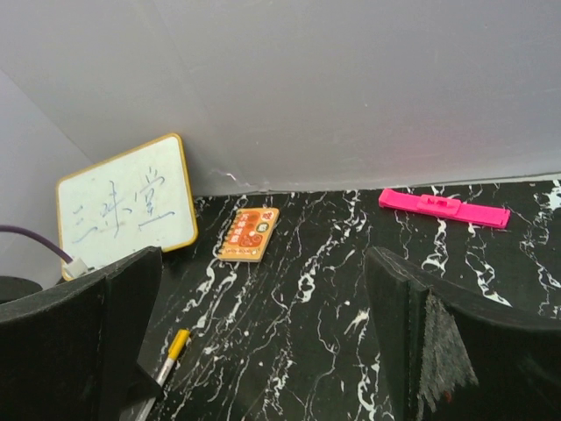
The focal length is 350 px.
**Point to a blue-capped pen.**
I can't tell, because I don't see any blue-capped pen.

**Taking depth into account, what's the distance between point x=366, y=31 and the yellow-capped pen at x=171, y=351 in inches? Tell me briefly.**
The distance of point x=366, y=31 from the yellow-capped pen at x=171, y=351 is about 18.4 inches.

